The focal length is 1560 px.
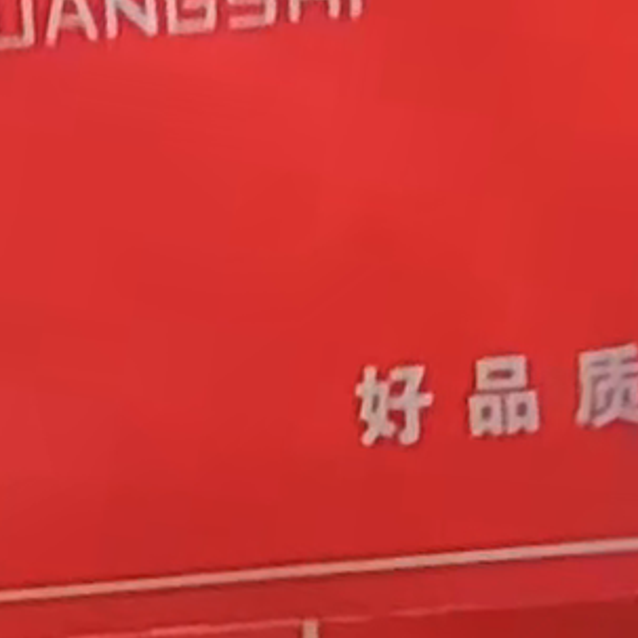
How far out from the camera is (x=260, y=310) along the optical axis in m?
0.599

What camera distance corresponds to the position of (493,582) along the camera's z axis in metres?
0.600

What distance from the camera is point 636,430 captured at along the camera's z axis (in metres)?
0.590

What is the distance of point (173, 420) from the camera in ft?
1.976

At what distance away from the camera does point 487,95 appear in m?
0.584

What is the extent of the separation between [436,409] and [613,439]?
69 millimetres

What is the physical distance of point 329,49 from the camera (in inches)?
23.28

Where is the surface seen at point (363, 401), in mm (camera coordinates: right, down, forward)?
(17, 31, 599)

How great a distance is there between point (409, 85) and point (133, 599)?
221 mm

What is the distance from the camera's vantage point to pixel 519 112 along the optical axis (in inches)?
22.90

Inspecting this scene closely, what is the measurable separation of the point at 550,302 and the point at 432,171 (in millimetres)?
67

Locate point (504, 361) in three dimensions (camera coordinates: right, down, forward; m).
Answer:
(0.071, 0.016, 0.595)

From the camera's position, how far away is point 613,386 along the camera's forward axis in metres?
0.589

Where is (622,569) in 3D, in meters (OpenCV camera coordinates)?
(0.116, 0.097, 0.596)

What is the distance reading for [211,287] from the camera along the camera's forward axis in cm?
60.0

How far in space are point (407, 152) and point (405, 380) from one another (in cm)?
8.6

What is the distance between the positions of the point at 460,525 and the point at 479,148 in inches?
5.67

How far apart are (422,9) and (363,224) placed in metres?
0.084
